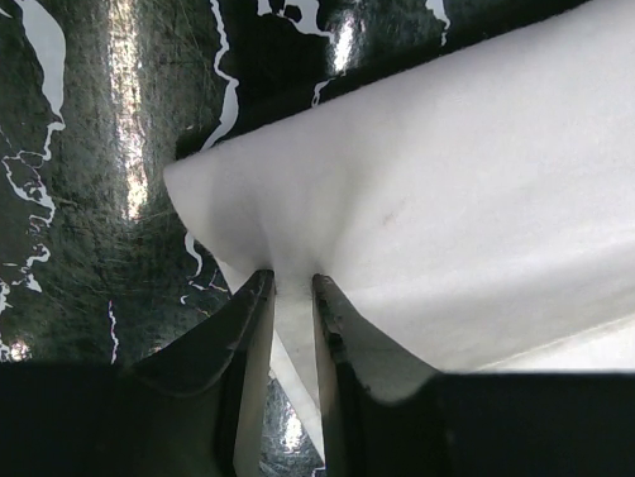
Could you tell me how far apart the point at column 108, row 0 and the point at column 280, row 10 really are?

4 centimetres

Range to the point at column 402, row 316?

16 centimetres

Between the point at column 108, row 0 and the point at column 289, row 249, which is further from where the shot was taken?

The point at column 289, row 249

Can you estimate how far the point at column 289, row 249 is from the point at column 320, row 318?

4 centimetres

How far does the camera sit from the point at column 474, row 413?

3 centimetres

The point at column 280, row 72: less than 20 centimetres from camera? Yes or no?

Yes

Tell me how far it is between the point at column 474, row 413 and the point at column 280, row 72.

10 centimetres

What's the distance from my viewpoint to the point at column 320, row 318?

11 centimetres

